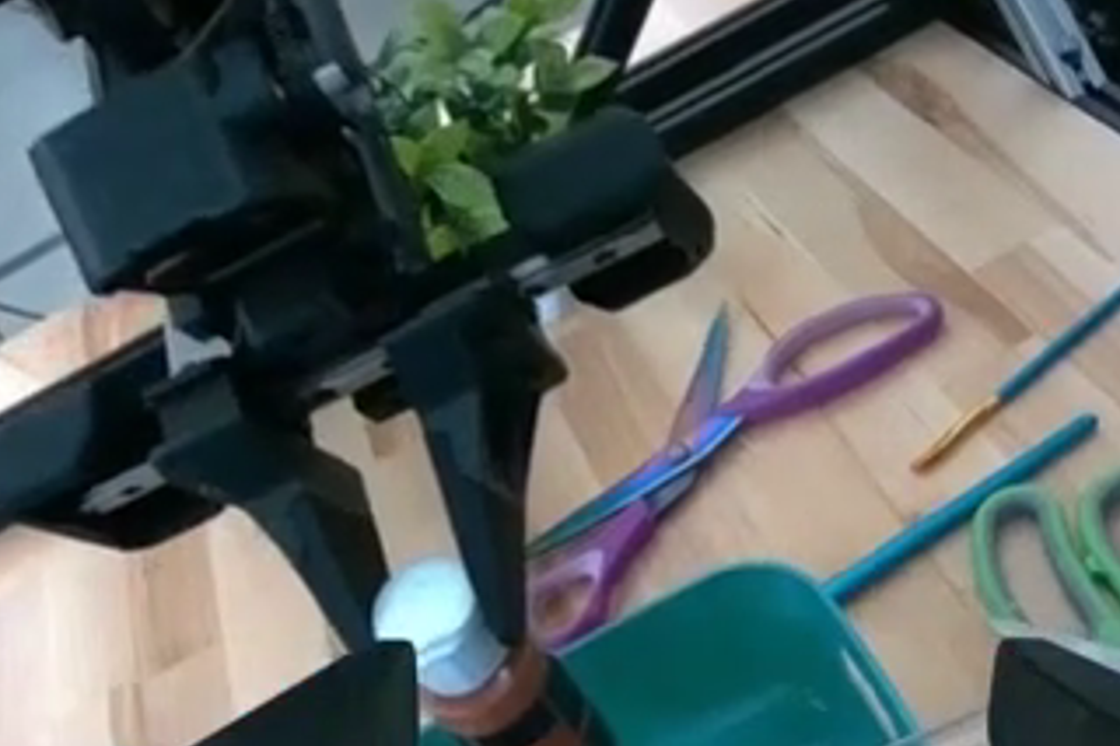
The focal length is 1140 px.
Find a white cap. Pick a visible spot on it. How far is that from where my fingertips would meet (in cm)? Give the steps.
Where the fingertips would meet: at (710, 681), depth: about 11.0 cm
White cap: at (428, 600), depth: about 26.6 cm
Ahead = object depth - fingertip depth = 26.6 - 11.0 = 15.6 cm
Right of the fingertips: about -5.1 cm
Down from the fingertips: about 0.8 cm
Straight-line distance = sqrt(ahead^2 + right^2 + down^2) = sqrt(15.6^2 + (-5.1)^2 + 0.8^2) = 16.4 cm
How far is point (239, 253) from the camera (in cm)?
26.1
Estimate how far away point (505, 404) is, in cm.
27.8
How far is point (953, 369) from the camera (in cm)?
44.7
